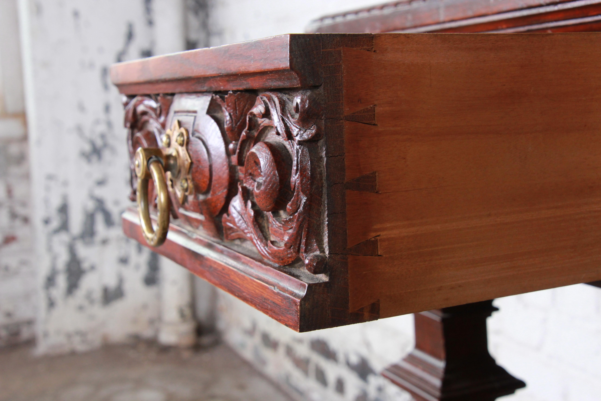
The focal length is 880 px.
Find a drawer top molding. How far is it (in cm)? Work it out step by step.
Position in the image: (226, 68)
Edges: (110, 79), (370, 35)
Size in pixels = sqrt((370 - 110)**2 + (79 - 35)**2) = 264 px
Physical size ~ 12.2 cm
Depth = focal length * physical size / size in pixels = 880 * 12.2 / 264 = 40.7 cm
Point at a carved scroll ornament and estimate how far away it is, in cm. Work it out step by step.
Position in the image: (273, 175)
Edges: (267, 92), (282, 264)
Size in pixels = sqrt((282 - 267)**2 + (264 - 92)**2) = 173 px
Physical size ~ 7.6 cm
Depth = focal length * physical size / size in pixels = 880 * 7.6 / 173 = 38.7 cm
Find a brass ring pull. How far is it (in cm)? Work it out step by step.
Position in the image: (157, 174)
Edges: (148, 148), (157, 245)
Size in pixels = sqrt((157 - 148)**2 + (245 - 148)**2) = 97 px
Physical size ~ 5.3 cm
Depth = focal length * physical size / size in pixels = 880 * 5.3 / 97 = 48.1 cm
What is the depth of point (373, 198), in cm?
36.8
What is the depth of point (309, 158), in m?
0.362
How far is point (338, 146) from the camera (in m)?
0.360
